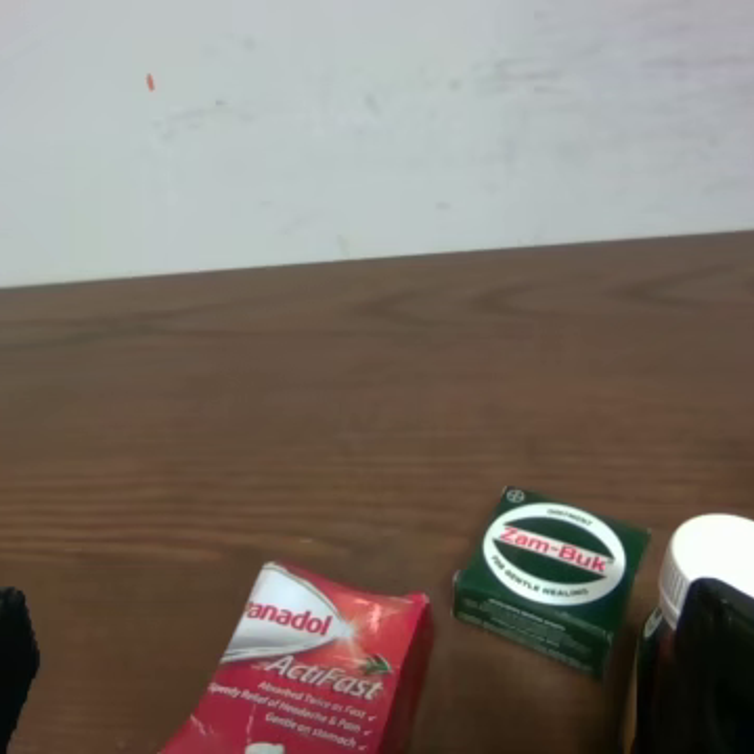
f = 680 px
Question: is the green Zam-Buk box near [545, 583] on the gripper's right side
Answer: Yes

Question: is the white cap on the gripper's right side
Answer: Yes

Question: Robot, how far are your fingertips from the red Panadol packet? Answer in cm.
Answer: 15.0

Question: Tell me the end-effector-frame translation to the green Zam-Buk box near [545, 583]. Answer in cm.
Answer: right 8.3, then down 11.6, then forward 13.2

